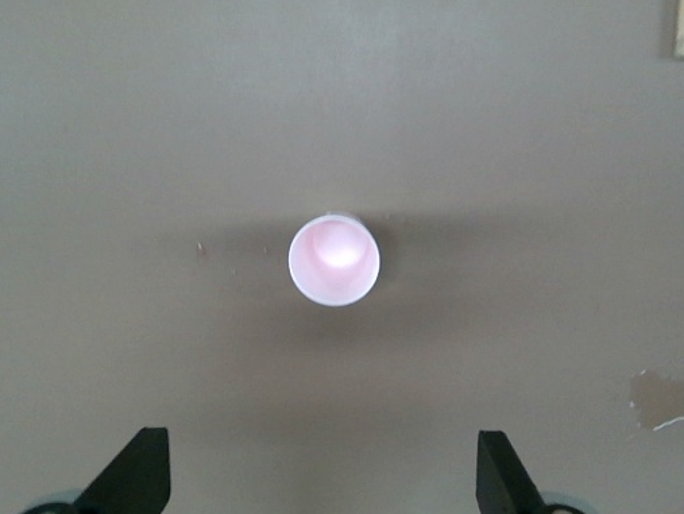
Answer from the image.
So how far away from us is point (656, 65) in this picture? about 0.463 m
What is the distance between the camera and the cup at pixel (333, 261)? about 0.514 m
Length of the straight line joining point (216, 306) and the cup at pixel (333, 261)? about 0.131 m
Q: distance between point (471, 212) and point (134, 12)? about 0.362 m
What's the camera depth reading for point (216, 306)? about 0.539 m
